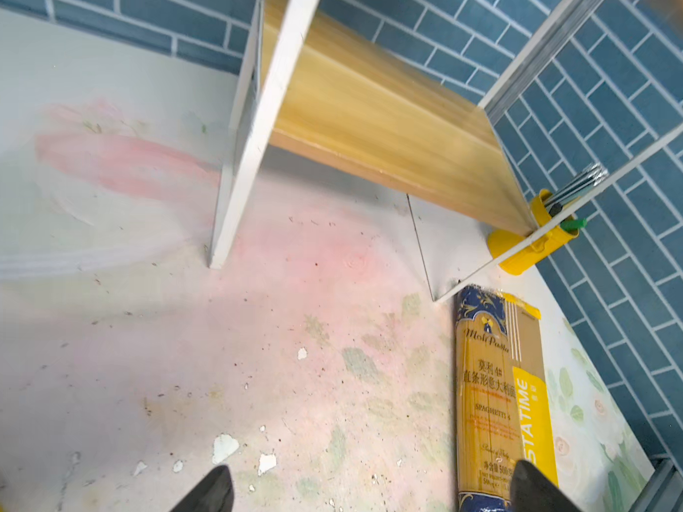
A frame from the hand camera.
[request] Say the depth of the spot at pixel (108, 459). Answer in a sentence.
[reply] That's 0.232 metres.
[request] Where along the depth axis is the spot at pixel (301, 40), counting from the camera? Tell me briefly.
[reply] Roughly 0.187 metres.
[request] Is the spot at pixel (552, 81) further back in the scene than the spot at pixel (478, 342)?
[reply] Yep
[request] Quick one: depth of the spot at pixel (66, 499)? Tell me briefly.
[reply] Roughly 0.214 metres from the viewpoint.
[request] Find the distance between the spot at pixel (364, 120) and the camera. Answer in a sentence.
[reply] I'd estimate 0.290 metres.
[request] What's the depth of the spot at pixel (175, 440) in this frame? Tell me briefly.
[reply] Around 0.252 metres.
